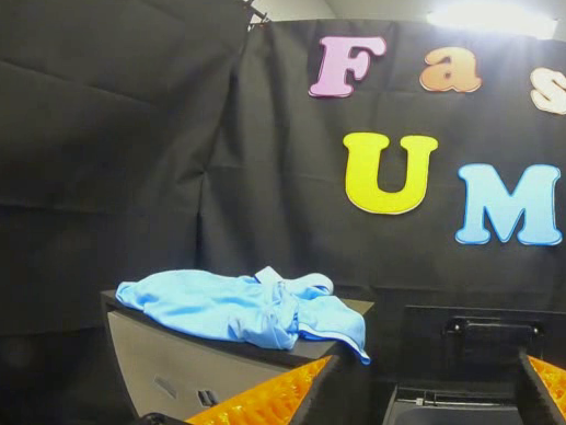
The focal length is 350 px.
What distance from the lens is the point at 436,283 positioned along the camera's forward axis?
1014mm

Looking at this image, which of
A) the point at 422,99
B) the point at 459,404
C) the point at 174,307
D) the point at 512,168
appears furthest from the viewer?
the point at 422,99

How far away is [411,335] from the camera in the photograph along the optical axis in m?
0.589

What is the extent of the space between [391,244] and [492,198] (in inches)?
14.74

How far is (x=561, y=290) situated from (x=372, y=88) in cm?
106.1

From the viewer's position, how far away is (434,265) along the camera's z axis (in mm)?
1028

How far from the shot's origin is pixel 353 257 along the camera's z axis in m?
1.134

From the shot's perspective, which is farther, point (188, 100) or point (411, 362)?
point (188, 100)

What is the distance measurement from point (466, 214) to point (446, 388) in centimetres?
66.2

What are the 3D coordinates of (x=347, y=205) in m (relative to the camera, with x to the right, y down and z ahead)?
(0.217, -0.027, 1.169)

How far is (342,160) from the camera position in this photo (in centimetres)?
119.9

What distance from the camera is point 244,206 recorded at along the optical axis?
1227 mm

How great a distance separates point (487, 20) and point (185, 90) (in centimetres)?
206.5

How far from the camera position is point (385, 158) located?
3.778 ft

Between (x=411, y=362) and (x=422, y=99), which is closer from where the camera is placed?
(x=411, y=362)

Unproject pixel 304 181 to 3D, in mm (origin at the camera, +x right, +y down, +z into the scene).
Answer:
(73, -119, 1200)

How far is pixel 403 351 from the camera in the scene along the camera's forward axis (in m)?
0.604
